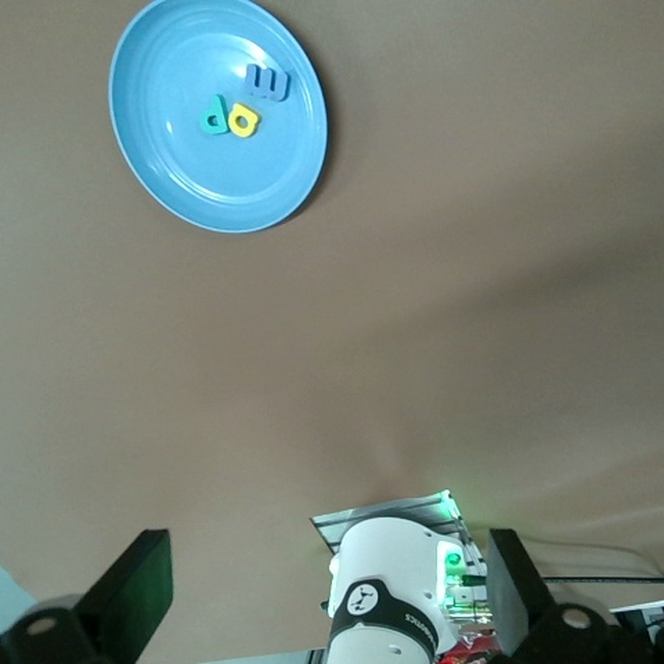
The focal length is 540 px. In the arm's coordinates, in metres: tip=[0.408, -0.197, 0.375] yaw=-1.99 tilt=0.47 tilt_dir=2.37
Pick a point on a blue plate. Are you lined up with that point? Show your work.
Blue plate: pixel (187, 51)
Spot straight below the gripper: (424, 198)
Offset right in the image ≈ -0.208 m
Offset up in the image ≈ 0.122 m
Image right, in the arm's axes = (cos(yaw), sin(yaw)) = (cos(-1.99), sin(-1.99)) = (-0.407, -0.913)
Image up, in the arm's axes = (-sin(yaw), cos(yaw)) = (0.913, -0.407)
Move = offset right × image right + offset up × image up = -0.208 × (-0.407, -0.913) + 0.122 × (0.913, -0.407) = (0.196, 0.140) m
New position = tip + move = (0.408, -0.197) + (0.196, 0.140) = (0.604, -0.057) m
Distance to move = √(0.196² + 0.140²) = 0.241 m
Lined up (within 0.02 m)? 0.241 ≥ 0.02, so no
